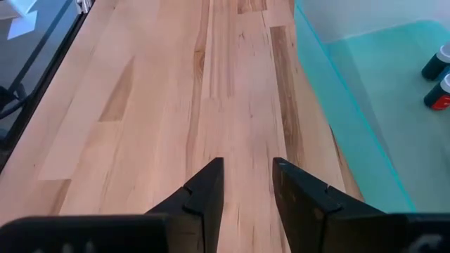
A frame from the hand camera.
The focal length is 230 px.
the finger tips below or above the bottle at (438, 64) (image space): Below
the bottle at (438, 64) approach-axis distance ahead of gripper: 5 in
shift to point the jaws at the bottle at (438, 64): Right by 7 in, up by 1 in
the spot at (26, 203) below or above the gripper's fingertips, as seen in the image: Below
